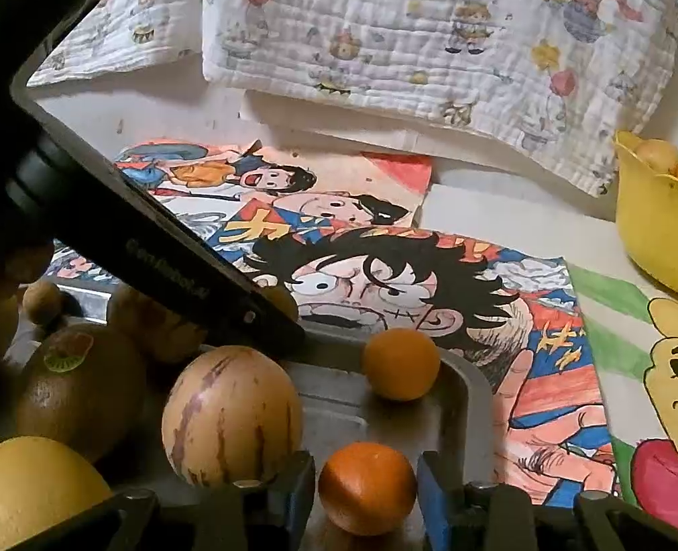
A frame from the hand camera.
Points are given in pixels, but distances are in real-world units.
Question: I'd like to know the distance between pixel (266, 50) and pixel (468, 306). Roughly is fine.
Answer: roughly 329 millimetres

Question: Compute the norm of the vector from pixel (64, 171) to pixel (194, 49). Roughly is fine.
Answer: roughly 491 millimetres

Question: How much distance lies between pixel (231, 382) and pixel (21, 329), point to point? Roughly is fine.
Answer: roughly 187 millimetres

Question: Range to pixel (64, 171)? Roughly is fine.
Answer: roughly 116 millimetres

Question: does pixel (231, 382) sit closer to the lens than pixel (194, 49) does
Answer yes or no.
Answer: yes

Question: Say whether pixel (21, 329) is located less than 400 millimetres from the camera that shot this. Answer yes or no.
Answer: yes

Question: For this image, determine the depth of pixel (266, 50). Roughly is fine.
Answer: roughly 466 millimetres

